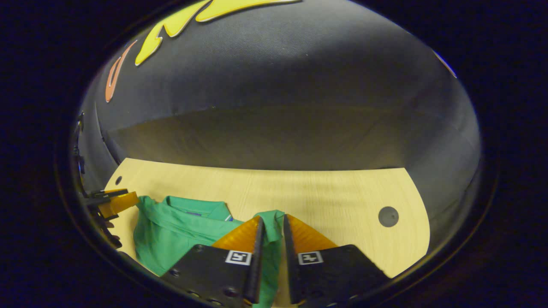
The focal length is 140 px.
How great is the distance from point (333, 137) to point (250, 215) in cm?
19.8

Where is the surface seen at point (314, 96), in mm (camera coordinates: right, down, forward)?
(47, -84, 142)

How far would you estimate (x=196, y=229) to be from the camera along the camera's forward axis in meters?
0.177

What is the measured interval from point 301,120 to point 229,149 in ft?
0.466

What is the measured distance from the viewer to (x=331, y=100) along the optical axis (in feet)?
0.473

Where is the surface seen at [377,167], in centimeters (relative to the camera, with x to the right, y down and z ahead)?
(24.4, 2.5, 25.6)

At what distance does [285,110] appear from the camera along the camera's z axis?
164mm

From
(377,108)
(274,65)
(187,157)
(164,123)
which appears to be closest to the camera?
(274,65)

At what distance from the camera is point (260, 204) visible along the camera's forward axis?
0.228m

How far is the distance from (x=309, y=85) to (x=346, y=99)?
0.168ft

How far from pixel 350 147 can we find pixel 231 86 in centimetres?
21.2

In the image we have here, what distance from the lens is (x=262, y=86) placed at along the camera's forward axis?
0.449 feet

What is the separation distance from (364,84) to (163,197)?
44.1cm

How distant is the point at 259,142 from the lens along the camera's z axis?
0.219 metres

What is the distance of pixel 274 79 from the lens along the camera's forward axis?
129mm

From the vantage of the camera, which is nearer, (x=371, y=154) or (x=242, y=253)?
(x=242, y=253)

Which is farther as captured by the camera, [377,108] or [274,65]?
[377,108]

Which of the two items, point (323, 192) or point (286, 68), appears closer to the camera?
point (286, 68)

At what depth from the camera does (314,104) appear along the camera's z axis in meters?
0.152

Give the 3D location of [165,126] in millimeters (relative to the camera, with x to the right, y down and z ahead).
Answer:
(-213, -69, 194)

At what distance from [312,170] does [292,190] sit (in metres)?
0.068

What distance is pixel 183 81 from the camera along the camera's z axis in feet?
0.413

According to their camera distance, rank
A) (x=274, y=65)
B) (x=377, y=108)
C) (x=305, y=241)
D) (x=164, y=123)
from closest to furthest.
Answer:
(x=305, y=241), (x=274, y=65), (x=377, y=108), (x=164, y=123)
